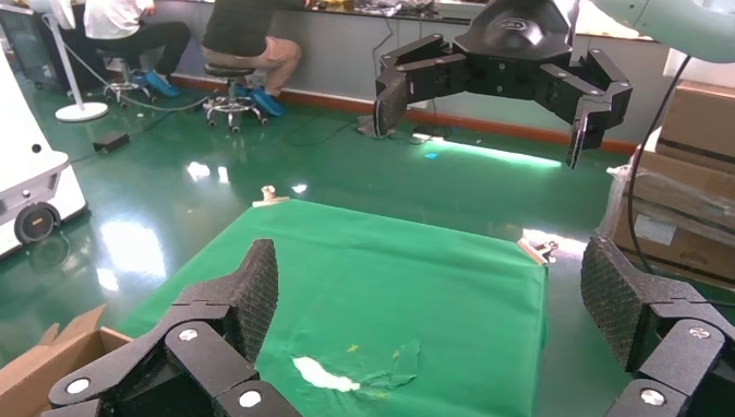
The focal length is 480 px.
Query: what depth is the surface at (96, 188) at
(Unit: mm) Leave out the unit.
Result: 2662
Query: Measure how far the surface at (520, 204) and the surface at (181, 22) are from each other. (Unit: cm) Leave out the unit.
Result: 299.2
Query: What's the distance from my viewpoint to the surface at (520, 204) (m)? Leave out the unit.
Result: 2.428
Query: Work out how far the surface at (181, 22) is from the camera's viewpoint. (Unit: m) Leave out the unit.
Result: 3.828
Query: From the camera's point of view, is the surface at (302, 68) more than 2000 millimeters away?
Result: Yes
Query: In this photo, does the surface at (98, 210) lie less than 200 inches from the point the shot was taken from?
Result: Yes
